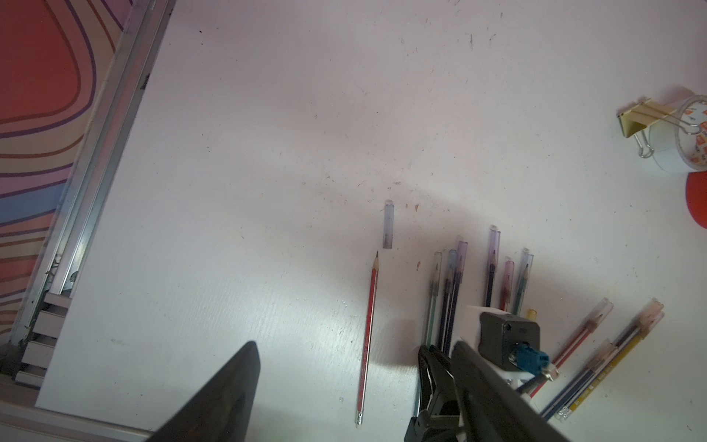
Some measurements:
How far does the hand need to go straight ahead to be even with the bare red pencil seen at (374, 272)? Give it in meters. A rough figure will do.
Around 0.16 meters.

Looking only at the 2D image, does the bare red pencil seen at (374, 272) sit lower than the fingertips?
No.

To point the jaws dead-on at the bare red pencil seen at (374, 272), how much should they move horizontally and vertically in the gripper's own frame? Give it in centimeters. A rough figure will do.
Right 2 centimeters, then down 9 centimeters.

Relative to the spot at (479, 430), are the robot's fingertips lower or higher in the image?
Higher.

